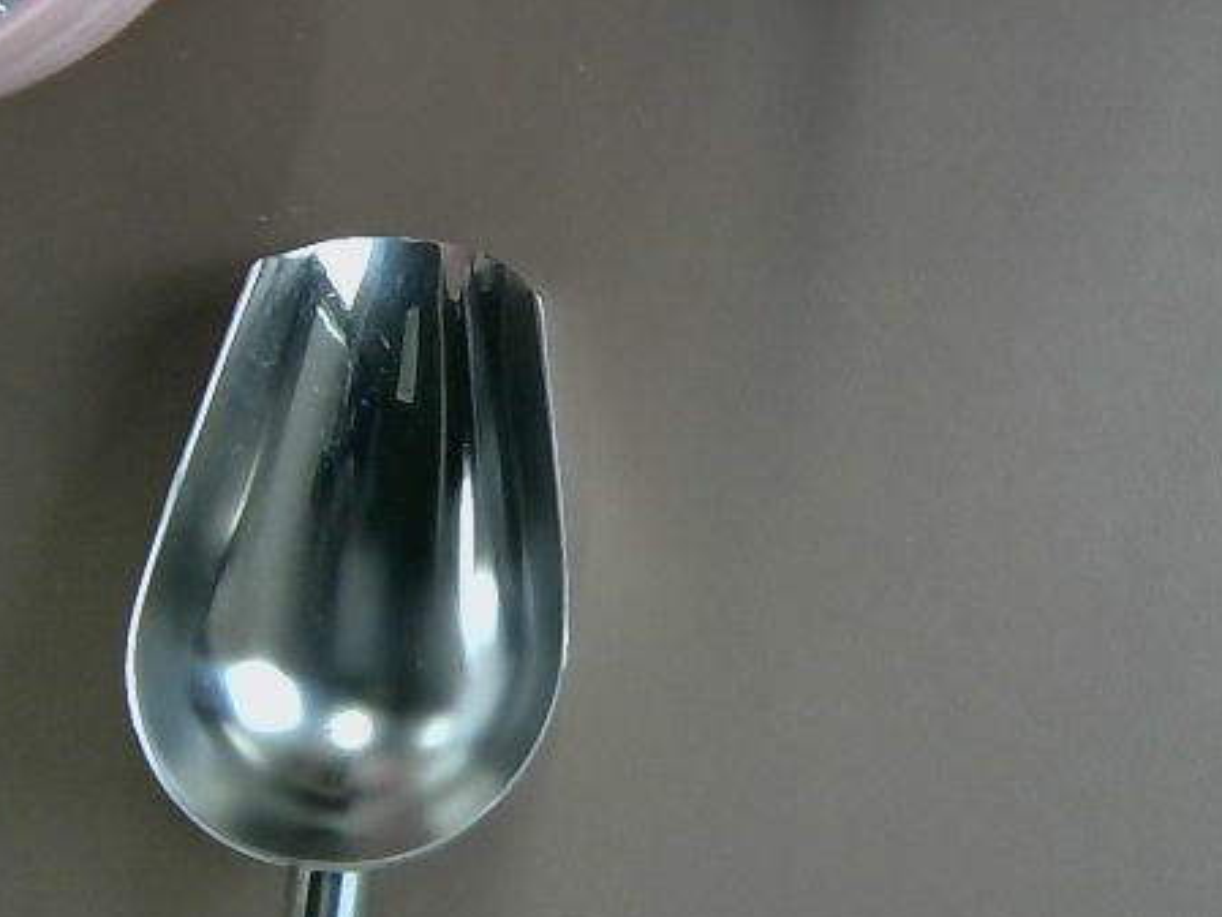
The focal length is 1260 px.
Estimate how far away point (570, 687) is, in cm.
32.7
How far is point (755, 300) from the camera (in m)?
0.325
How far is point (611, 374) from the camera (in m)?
0.325
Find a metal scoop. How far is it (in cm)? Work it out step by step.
Position in the image: (344, 668)
Edge pixels: (143, 586), (552, 709)
Apparent span = sqrt((552 - 143)^2 + (709 - 586)^2) = 427 px
Actual span ≈ 9.7 cm
Depth = focal length * actual span / apparent span = 1260 * 9.7 / 427 = 28.6 cm
